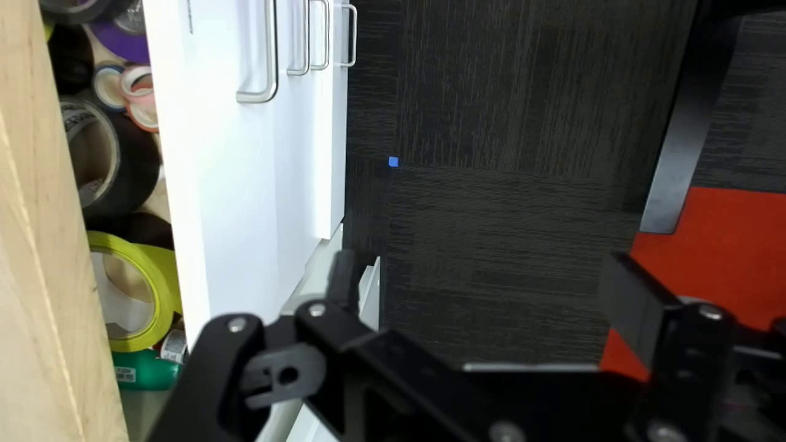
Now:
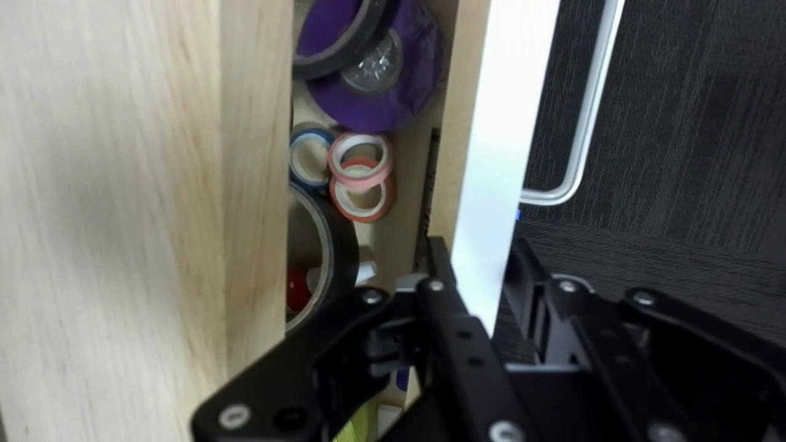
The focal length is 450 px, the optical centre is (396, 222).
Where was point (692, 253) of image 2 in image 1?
[540, 183]
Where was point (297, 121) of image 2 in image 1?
[98, 60]
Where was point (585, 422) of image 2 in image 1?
on the gripper
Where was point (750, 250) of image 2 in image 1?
[583, 175]
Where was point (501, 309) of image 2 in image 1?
[392, 249]
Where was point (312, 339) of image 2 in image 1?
on the gripper
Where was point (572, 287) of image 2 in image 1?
on the gripper
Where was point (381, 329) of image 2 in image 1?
on the gripper
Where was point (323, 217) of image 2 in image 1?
[111, 122]
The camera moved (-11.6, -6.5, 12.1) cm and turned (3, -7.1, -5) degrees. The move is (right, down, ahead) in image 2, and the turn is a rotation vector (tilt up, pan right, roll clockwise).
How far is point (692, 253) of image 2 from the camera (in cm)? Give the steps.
In image 1: (540, 183)
Lens distortion: small
Corrected for the turn = (540, 183) rotated by (-3, 7.1, 5) degrees = (606, 221)
Parallax in x = 606 - 692 = -86 px
Pixels from centre = 606 - 396 = 210 px
Depth = (focal length * move right - pixels from centre * move ahead) / parallax = (450 * (-11.6) - 210 * 12.1) / (-86) = (-5220 - 2541) / (-86) = -7761 / (-86) = 90.2 cm
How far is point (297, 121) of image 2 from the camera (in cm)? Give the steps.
In image 1: (98, 60)
Lens distortion: small
Corrected for the turn = (98, 60) rotated by (-3, 7.1, 5) degrees = (189, 75)
Parallax in x = 189 - 297 = -108 px
Pixels from centre = 189 - 396 = -207 px
Depth = (focal length * move right - pixels from centre * move ahead) / parallax = (450 * (-11.6) - (-207) * 12.1) / (-108) = (-5220 - (-2504.7)) / (-108) = -2715.3 / (-108) = 25.1 cm
